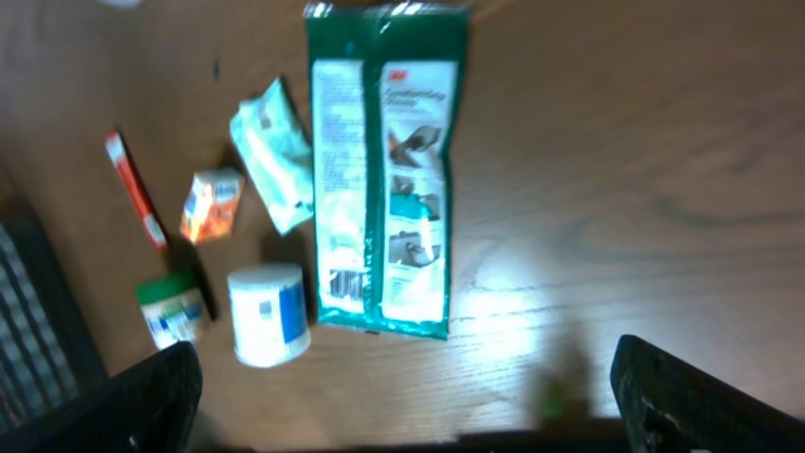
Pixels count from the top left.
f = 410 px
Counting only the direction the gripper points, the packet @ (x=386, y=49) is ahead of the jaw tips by 0.307 meters.
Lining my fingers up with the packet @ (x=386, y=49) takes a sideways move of 0.013 meters left.
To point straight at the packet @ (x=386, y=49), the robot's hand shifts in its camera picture up.
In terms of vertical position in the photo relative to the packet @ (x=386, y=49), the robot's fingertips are further down.
